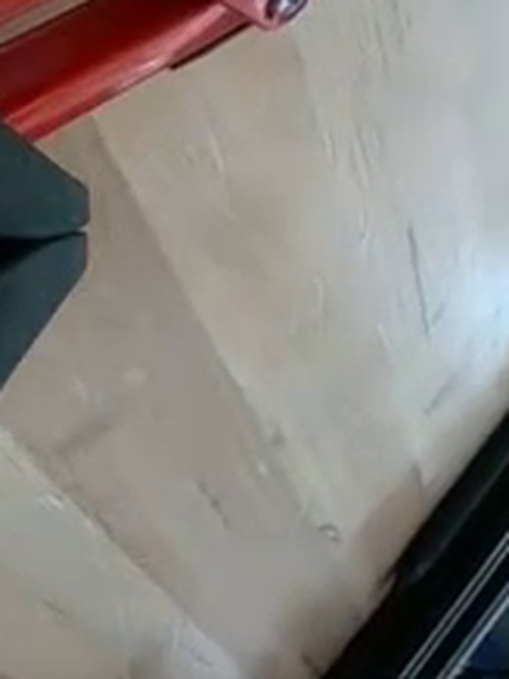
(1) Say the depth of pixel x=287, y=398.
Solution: about 0.252 m
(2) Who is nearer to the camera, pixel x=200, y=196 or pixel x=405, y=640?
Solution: pixel x=200, y=196
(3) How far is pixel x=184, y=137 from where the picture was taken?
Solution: about 0.176 m
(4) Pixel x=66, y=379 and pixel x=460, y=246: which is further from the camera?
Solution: pixel x=460, y=246
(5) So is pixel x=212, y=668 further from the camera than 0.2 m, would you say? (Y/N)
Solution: Y
